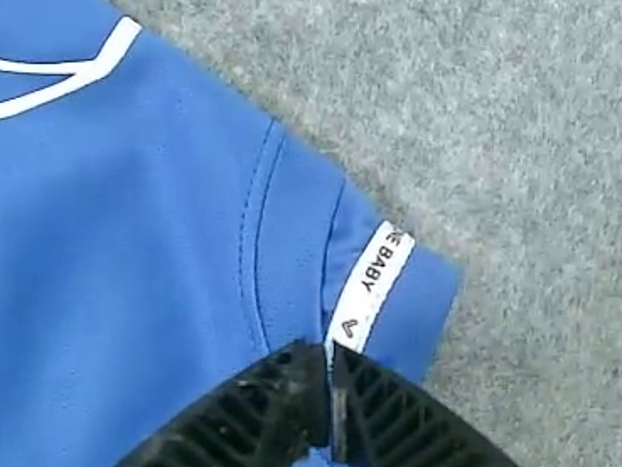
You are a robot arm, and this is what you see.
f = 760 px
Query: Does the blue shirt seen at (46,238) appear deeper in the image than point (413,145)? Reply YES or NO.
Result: NO
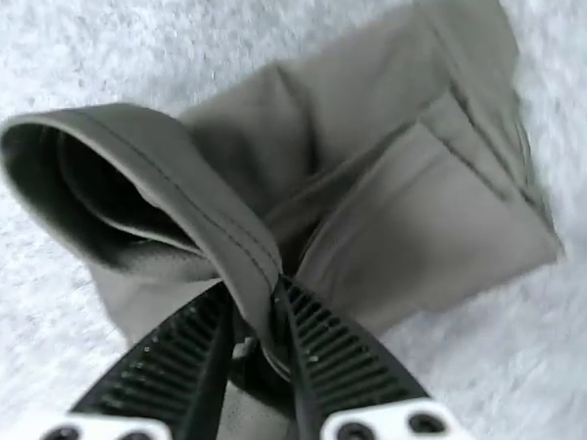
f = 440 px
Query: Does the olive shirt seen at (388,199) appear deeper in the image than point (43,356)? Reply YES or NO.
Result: NO
